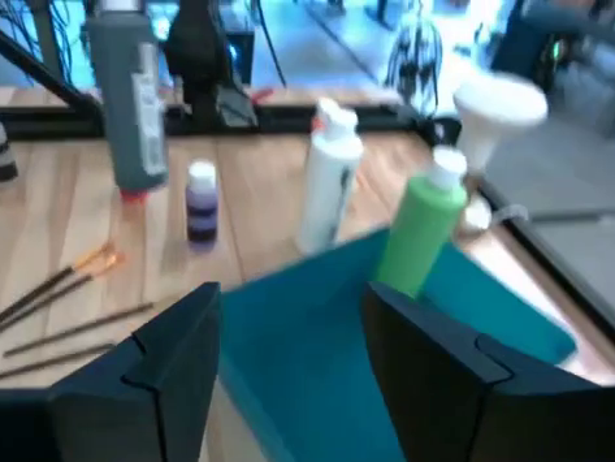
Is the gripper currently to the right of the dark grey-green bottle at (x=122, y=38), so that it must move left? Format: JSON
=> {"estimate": true}
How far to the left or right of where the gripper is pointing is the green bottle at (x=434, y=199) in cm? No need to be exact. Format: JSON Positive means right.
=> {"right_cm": 13}
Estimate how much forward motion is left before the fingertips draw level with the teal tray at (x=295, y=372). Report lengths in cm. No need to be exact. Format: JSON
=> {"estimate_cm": 20}
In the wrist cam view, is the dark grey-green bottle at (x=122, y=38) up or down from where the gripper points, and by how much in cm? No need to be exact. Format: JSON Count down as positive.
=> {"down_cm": -8}
